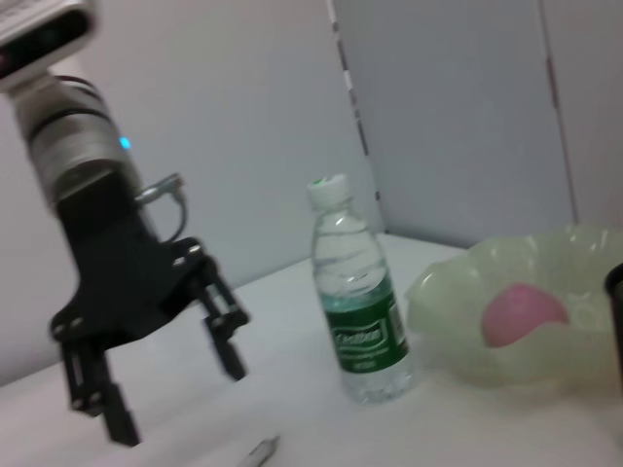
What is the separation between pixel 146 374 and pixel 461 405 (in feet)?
1.207

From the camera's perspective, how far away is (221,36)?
81.9cm

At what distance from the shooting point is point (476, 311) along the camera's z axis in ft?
1.772

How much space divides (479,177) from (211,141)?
0.373 meters

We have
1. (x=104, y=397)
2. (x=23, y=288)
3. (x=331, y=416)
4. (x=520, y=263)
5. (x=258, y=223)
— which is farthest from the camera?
(x=258, y=223)

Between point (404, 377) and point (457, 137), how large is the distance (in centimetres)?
35.1

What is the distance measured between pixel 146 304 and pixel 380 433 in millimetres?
199

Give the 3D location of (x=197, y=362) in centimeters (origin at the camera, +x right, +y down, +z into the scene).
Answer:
(-13.2, 13.9, 64.6)

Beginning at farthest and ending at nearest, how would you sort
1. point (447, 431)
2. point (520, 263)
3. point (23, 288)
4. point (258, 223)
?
1. point (258, 223)
2. point (23, 288)
3. point (520, 263)
4. point (447, 431)

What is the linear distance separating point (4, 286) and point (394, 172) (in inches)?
21.63

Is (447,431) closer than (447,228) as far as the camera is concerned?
Yes

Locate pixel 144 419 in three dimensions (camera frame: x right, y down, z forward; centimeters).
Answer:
(-16.1, 17.2, 55.2)

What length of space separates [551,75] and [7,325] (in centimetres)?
69.8

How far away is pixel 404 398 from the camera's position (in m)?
0.464

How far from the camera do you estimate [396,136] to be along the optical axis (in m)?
0.838

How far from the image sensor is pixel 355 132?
36.35 inches

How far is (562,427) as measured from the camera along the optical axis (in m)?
0.380

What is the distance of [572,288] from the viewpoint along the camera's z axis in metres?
0.537

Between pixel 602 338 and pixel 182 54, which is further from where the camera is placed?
pixel 182 54

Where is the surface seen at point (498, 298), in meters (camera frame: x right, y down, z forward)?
(0.146, 0.051, 0.479)

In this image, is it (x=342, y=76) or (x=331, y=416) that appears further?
(x=342, y=76)

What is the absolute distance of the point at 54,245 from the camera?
770 millimetres

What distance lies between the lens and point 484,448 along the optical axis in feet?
1.256
